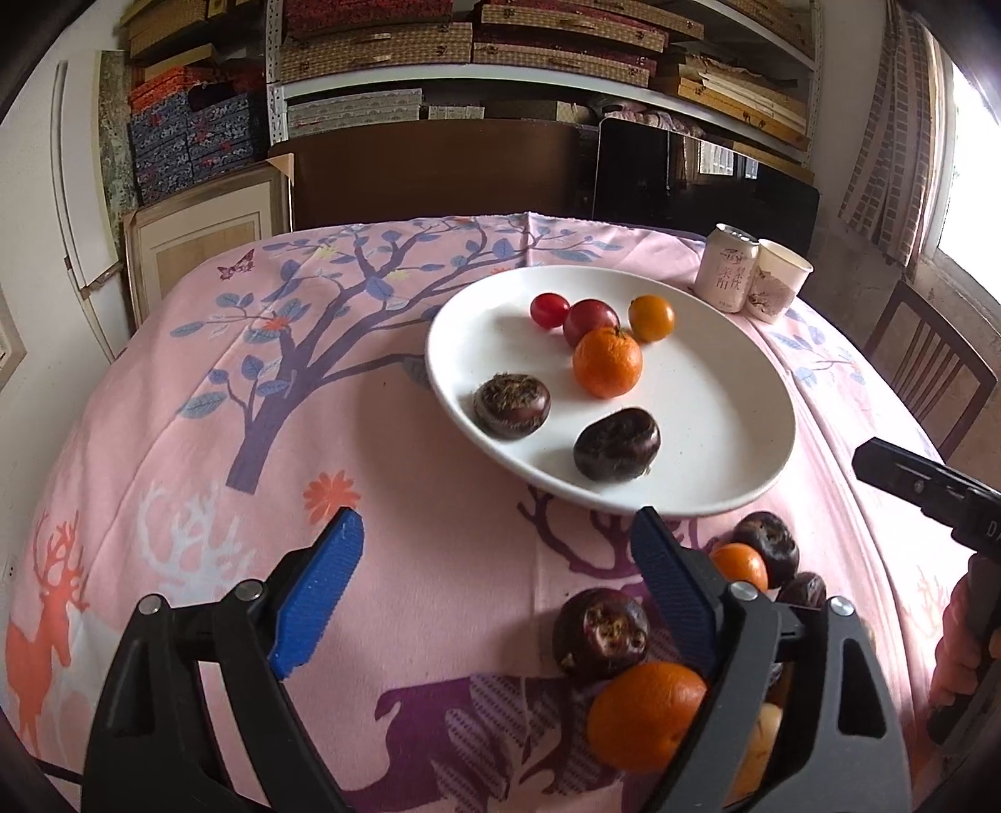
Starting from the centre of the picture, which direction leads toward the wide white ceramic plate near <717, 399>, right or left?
right

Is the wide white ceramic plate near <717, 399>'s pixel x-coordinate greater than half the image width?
yes

